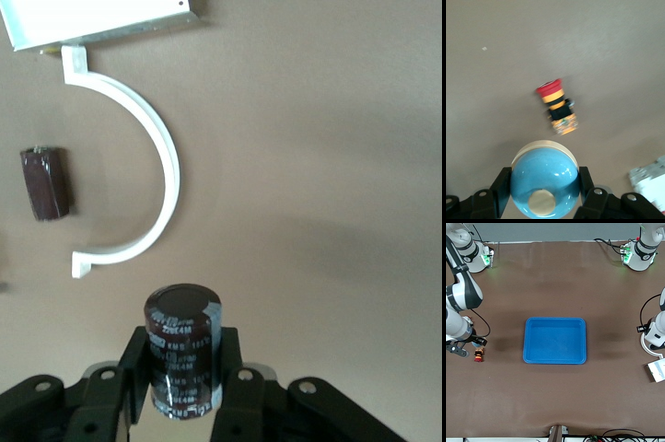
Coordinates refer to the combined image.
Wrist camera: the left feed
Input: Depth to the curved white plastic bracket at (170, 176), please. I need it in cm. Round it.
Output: 28 centimeters.
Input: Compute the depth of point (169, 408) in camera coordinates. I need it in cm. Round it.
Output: 14 centimeters.
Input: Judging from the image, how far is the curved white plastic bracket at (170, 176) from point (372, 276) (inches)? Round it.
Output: 8 inches.
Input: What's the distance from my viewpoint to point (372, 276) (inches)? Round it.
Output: 13 inches.
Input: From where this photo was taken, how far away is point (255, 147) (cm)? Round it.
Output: 29 centimeters.
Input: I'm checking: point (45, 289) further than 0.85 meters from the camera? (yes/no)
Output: No.
